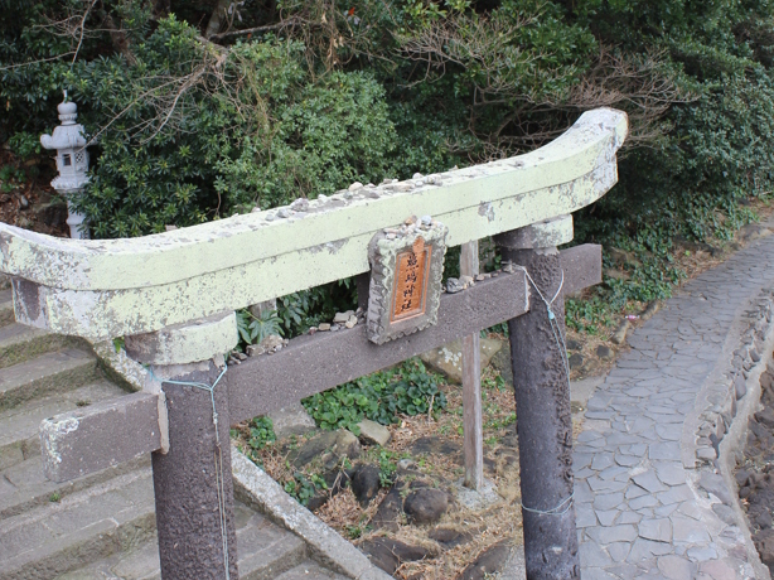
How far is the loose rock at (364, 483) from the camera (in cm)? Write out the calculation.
Opposite edges: (364, 464), (364, 507)
True span ~ 37.9 cm
Span in pixels = 507 - 464 = 43 px
Focal length ~ 850 px
Depth = focal length * true span / span in pixels = 850 * 37.9 / 43 = 749.2 cm
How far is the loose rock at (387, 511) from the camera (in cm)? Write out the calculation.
Opposite edges: (396, 486), (371, 529)
True span ~ 43.2 cm
Span in pixels = sqrt((396 - 371)**2 + (529 - 486)**2) = 50 px
Depth = focal length * true span / span in pixels = 850 * 43.2 / 50 = 734.4 cm
